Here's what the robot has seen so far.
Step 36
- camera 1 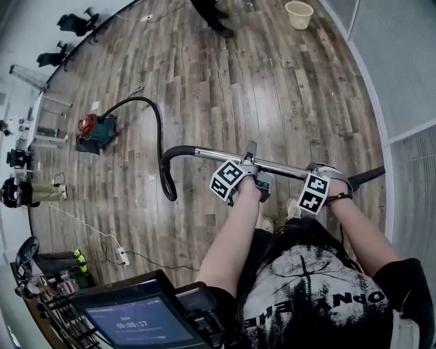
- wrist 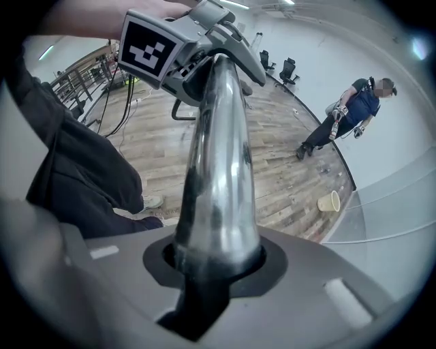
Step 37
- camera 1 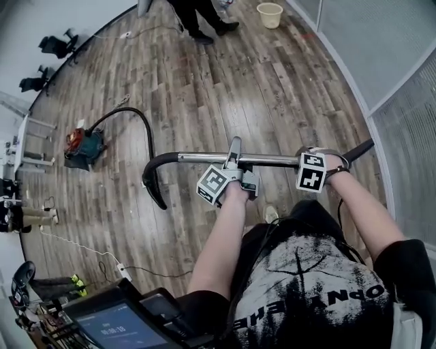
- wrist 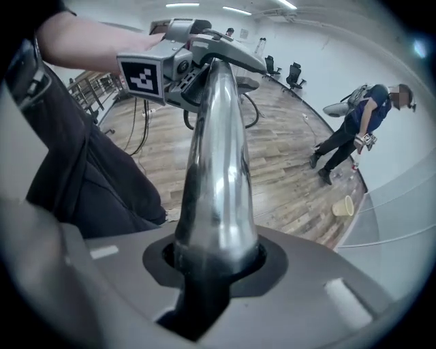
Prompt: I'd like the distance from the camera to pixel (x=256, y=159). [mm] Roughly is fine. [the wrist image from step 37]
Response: 1171 millimetres

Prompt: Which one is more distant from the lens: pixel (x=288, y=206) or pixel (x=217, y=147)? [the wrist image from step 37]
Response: Pixel (x=288, y=206)

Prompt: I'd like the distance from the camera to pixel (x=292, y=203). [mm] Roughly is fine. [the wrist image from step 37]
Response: 951 millimetres

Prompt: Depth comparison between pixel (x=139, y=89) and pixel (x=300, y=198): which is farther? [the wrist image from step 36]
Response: Pixel (x=139, y=89)

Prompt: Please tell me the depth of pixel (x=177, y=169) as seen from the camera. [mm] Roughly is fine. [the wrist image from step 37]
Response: 1019 millimetres

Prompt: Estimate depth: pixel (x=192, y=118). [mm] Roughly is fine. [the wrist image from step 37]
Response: 1397 millimetres

